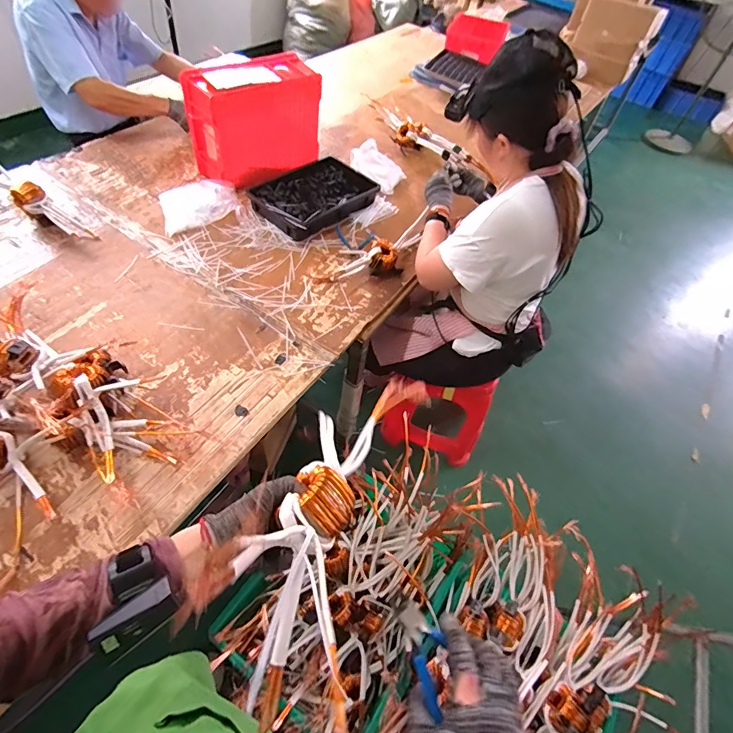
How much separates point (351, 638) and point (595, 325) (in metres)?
2.00

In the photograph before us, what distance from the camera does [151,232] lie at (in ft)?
3.82

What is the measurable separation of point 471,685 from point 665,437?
184.7cm

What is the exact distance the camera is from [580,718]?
848 millimetres

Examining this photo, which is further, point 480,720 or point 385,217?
point 385,217

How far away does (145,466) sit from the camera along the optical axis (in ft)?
2.55

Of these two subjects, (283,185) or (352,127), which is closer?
(283,185)

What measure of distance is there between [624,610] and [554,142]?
1.11 m

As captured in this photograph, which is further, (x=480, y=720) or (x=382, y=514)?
(x=382, y=514)

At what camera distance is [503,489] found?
42.23 inches

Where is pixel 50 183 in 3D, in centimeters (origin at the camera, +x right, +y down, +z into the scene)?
(-93.8, -54.4, 122.0)

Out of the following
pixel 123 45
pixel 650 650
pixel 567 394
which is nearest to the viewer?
pixel 650 650

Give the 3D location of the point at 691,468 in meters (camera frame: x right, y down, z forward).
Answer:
(1.297, 0.406, 1.637)

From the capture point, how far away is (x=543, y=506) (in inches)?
71.84

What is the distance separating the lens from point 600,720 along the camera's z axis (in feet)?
2.91

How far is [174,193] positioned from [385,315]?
0.78 m

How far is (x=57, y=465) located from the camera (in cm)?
77.2

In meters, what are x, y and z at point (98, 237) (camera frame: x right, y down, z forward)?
(-0.740, -0.357, 1.134)

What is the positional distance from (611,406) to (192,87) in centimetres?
202.1

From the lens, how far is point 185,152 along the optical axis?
4.706 feet

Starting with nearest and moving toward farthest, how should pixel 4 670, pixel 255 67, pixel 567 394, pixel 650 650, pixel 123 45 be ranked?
1. pixel 4 670
2. pixel 650 650
3. pixel 255 67
4. pixel 123 45
5. pixel 567 394

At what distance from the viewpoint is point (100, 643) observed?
1.093 ft

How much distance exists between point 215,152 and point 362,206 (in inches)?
18.25
